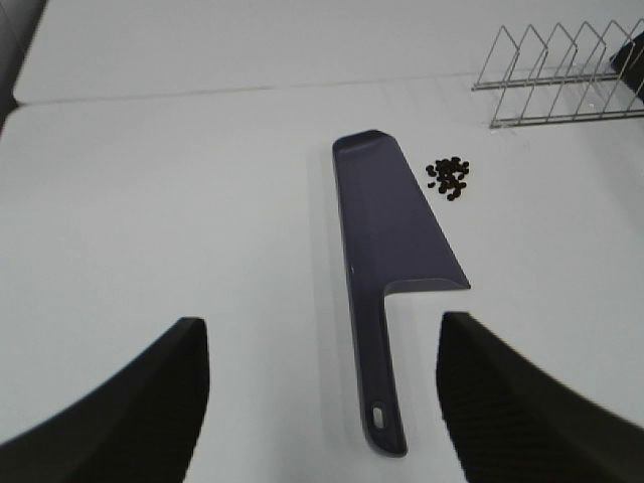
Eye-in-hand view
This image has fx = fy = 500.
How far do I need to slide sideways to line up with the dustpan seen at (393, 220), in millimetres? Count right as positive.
80
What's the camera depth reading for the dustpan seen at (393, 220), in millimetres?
503
